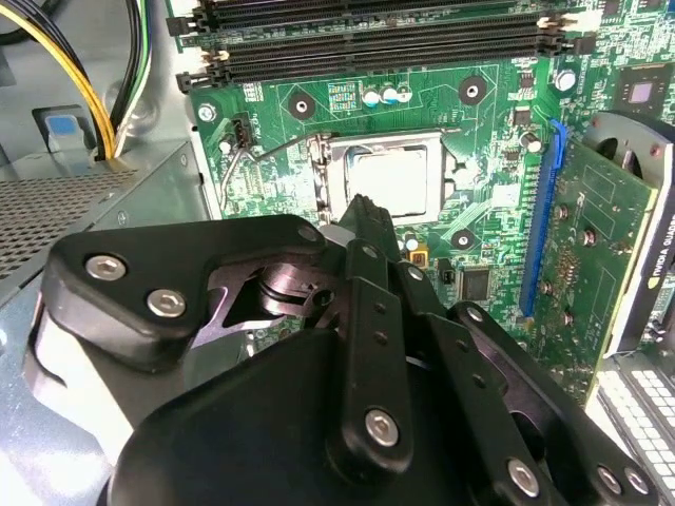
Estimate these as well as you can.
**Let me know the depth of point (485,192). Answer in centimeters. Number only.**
20.5

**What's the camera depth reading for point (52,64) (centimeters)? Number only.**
19.1

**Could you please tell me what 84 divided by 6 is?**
84 divided by 6 is 14.

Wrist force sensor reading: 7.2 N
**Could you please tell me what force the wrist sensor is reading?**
The wrist force sensor is reading 7.2 N.

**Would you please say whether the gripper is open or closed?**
It looks closed

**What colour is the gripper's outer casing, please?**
Black

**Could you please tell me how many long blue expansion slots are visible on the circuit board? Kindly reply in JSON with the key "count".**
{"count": 1}

